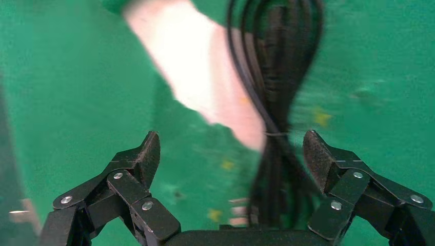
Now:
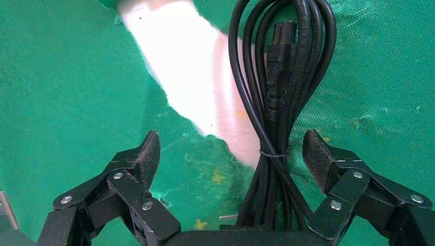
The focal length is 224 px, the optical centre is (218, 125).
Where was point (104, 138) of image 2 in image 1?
[116, 136]
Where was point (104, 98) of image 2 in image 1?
[114, 97]
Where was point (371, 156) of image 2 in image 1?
[372, 129]
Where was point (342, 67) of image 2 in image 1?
[336, 45]
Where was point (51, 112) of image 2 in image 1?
[65, 116]
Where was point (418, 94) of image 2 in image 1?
[412, 63]
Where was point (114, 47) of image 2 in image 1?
[120, 48]
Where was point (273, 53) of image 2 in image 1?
[268, 36]
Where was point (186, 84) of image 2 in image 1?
[190, 76]
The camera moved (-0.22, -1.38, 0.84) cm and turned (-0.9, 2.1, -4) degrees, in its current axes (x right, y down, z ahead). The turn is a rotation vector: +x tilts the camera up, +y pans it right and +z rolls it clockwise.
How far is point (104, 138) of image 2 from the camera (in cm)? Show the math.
In image 1: (116, 136)
Lens distortion: small
With the camera's turn undone = (116, 136) rotated by (0.9, -2.1, 4) degrees = (106, 125)
Parallax in y = 125 − 138 = -13 px
Pixels from centre = 125 − 125 = 0 px
Depth = (focal length × move down − pixels from centre × move ahead) ÷ parallax = (224 × (-1.38) − 0 × 0.84) ÷ (-13) = (-309.12 − 0) ÷ (-13) = -309.12 ÷ (-13) = 23.8 cm
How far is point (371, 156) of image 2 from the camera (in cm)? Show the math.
In image 1: (372, 129)
Lens distortion: small
With the camera's turn undone = (372, 129) rotated by (0.9, -2.1, 4) degrees = (360, 136)
Parallax in y = 136 − 156 = -20 px
Pixels from centre = 136 − 125 = 11 px
Depth = (focal length × move down − pixels from centre × move ahead) ÷ parallax = (224 × (-1.38) − 11 × 0.84) ÷ (-20) = (-309.12 − 9.24) ÷ (-20) = -318.36 ÷ (-20) = 15.9 cm
